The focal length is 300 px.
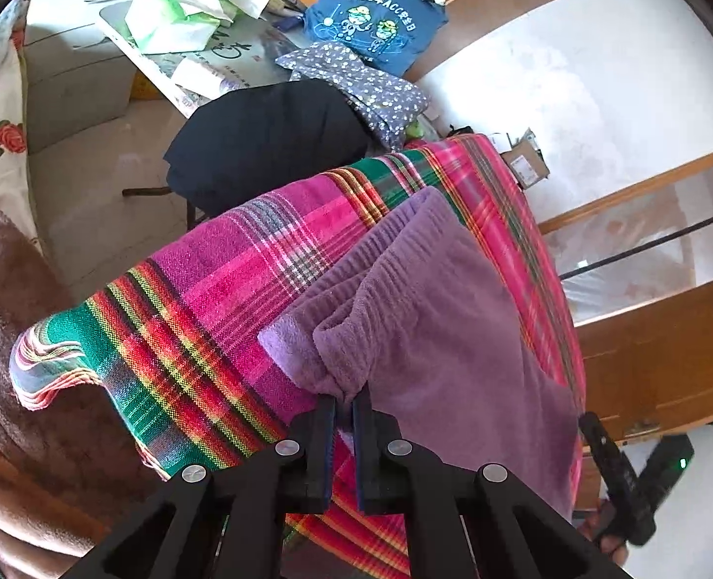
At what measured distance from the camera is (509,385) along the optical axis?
182 mm

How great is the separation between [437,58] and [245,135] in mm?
1368

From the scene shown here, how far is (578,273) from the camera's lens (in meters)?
1.543

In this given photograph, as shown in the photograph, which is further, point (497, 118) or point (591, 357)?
point (591, 357)

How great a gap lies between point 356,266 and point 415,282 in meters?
0.029

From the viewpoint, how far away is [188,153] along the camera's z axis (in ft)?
0.833

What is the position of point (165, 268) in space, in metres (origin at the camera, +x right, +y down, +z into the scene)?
(-0.071, -0.009, 0.097)

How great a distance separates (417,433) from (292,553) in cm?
7.9

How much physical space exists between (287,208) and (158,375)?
0.317ft

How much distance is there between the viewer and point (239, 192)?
0.847ft

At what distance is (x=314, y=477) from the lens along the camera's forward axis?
65 mm

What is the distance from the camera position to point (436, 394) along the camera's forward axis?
136 millimetres

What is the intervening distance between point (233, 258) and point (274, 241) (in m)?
0.022

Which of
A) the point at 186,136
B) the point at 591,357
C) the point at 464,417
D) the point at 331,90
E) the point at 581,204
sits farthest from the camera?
the point at 591,357

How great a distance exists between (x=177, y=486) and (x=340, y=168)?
18.8 cm

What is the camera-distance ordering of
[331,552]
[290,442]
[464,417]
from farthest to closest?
[464,417] → [331,552] → [290,442]

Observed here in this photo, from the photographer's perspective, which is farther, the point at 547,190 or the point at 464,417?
the point at 547,190

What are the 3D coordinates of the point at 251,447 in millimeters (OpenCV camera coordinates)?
(-39, 58, 97)

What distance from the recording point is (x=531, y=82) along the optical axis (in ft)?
3.248

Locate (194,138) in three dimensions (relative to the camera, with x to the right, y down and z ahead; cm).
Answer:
(-16.3, -15.7, 25.1)

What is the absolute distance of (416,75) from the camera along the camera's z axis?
1.218 m

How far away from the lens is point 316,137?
325 millimetres

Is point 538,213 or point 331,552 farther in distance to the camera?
point 538,213
